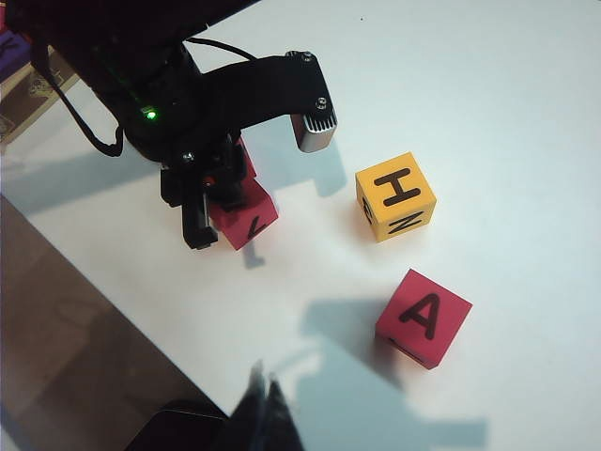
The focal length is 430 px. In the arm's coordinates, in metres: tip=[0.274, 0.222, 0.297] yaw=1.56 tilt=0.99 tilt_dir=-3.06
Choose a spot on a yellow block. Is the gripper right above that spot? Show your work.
Yellow block: pixel (395, 196)
Going straight down, the gripper lands at: (341, 414)
Gap right in the image ≈ 0.050 m
Gap up in the image ≈ 0.161 m
Image right, in the arm's axes = (cos(yaw), sin(yaw)) = (cos(1.56), sin(1.56)) = (0.011, 1.000)
Image up, in the arm's axes = (-sin(yaw), cos(yaw)) = (-1.000, 0.011)
Move = gap right × image right + gap up × image up = 0.050 × (0.011, 1.000) + 0.161 × (-1.000, 0.011) = (-0.160, 0.052) m
Target = tip + move = (0.274, 0.222) + (-0.160, 0.052) = (0.114, 0.274) m
Distance to move = √((-0.160)² + 0.052²) = 0.168 m
Lined up (within 0.02 m)? 0.168 ≥ 0.02, so no
